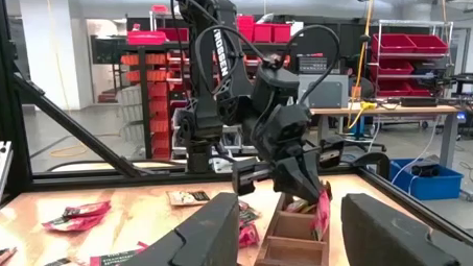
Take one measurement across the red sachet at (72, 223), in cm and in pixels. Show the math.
Actual size ~ 8.4 cm
Edge pixels: (43, 225), (98, 222)
Apparent size = sqrt((98 - 43)**2 + (225 - 222)**2) = 55 px
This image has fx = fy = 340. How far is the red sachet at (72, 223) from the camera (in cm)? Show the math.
Depth = focal length * actual size / apparent size = 340 * 8.4 / 55 = 51.9 cm
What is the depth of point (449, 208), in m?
2.731
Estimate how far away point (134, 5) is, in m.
4.824
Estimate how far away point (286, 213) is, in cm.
47.2
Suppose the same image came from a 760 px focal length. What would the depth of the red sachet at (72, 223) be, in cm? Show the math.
Depth = focal length * actual size / apparent size = 760 * 8.4 / 55 = 116.1 cm
